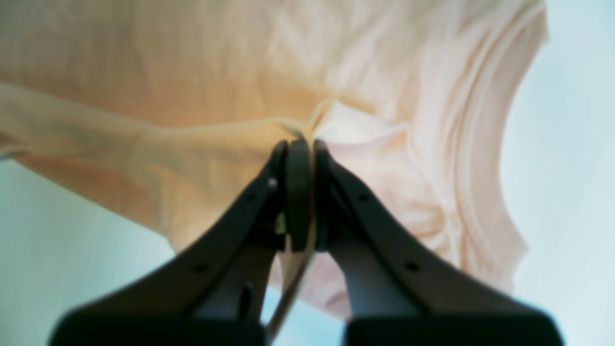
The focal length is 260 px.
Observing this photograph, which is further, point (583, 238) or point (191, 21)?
point (191, 21)

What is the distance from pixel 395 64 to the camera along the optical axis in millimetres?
190

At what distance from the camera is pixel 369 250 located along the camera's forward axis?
2.61 inches

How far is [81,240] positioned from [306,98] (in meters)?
0.206

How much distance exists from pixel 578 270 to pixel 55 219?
1.213 ft

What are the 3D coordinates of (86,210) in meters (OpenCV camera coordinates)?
(-0.173, 0.029, 0.203)

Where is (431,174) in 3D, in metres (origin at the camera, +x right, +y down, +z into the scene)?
(0.081, 0.000, 0.174)

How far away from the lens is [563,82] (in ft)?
0.564

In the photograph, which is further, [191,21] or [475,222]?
[191,21]

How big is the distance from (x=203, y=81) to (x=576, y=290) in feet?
0.942

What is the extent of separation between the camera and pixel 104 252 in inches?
7.81

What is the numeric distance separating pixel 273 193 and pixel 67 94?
258 mm

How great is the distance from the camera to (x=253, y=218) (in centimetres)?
7.5

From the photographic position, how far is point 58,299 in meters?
0.196

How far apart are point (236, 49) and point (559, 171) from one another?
0.795 feet

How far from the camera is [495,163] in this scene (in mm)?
169

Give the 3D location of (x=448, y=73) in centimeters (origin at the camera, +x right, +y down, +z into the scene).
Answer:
(9.7, -7.0, 18.2)

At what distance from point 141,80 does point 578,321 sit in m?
0.347

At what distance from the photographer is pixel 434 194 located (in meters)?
0.171

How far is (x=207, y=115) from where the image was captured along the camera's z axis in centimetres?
20.7
